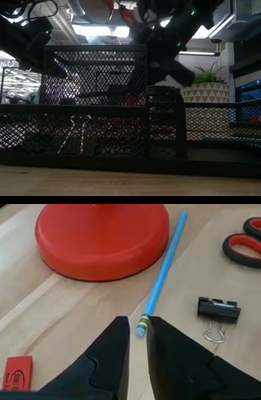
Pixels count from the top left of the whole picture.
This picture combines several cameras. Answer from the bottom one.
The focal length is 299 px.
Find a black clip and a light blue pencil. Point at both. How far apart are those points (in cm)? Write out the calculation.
Black clip: at (218, 310), depth ≈ 24.6 cm
Light blue pencil: at (164, 267), depth ≈ 28.9 cm
Difference in the image plane ≈ 5.1 cm
Depth difference = 28.9 − 24.6 = 4.3 cm
Straight-line distance = √(difference in the image plane² + depth difference²) = √(5.1² + 4.3²) = 6.7 cm
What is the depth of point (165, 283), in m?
0.282
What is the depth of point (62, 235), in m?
0.299
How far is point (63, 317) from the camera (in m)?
0.262
